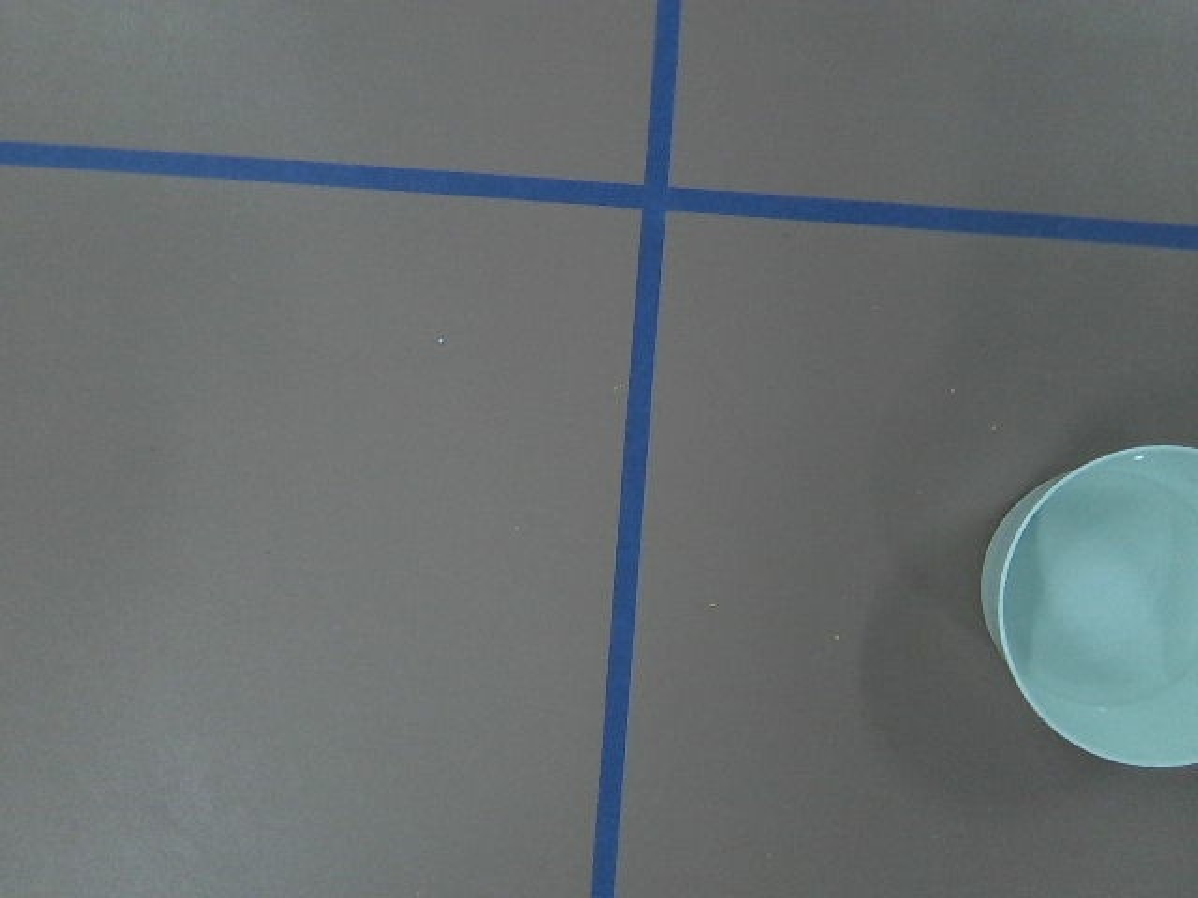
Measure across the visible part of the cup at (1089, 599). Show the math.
Actual size: about 11.5 cm
Endpoints: (1089, 463), (1089, 751)
Apparent size = 751 - 463 = 288 px
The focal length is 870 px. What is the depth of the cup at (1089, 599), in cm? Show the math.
Distance = focal length * actual size / apparent size = 870 * 11.5 / 288 = 34.7 cm
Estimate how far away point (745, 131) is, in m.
0.37
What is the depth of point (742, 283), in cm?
36.8
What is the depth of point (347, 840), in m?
0.38
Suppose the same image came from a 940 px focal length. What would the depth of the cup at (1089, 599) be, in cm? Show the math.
Distance = focal length * actual size / apparent size = 940 * 11.5 / 288 = 37.5 cm
